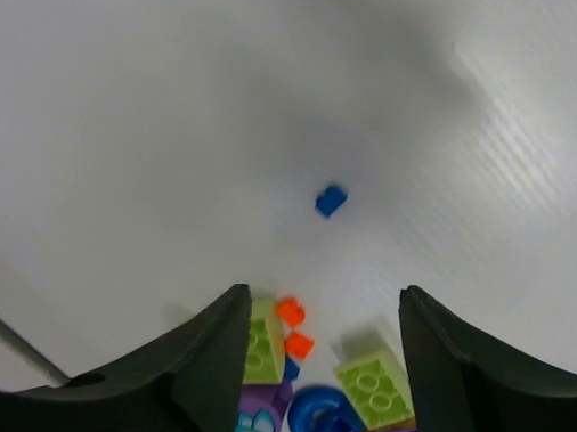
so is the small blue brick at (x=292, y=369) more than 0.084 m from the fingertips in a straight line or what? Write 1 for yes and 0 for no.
1

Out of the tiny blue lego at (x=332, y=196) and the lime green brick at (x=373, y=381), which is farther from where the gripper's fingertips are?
The lime green brick.

